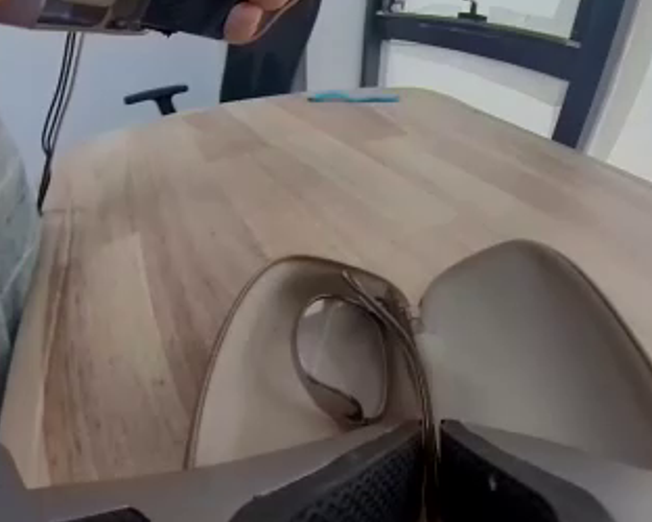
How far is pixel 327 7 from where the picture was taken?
3.422 feet

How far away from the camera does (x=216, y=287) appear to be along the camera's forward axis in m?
0.202

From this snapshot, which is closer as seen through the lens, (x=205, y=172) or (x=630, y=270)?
(x=630, y=270)

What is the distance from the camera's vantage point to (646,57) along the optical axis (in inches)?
16.32

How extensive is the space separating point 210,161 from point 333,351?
289mm

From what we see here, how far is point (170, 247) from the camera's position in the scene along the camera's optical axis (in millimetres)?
237

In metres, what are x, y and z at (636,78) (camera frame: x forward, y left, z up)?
(0.457, -0.708, 0.474)

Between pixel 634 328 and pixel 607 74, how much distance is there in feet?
2.427

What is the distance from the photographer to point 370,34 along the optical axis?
3.736ft

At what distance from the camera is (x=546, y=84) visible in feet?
2.123

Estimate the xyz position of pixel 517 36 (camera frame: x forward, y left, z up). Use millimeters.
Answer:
(649, -475, 636)

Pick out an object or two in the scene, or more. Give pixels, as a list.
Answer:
- glasses case (552, 347)

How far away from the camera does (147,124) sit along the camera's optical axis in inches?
19.84

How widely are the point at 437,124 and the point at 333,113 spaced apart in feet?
0.548

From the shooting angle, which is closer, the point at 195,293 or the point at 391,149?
the point at 195,293

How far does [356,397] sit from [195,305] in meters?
0.111

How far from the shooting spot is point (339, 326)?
0.501 ft

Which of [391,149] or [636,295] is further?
[391,149]
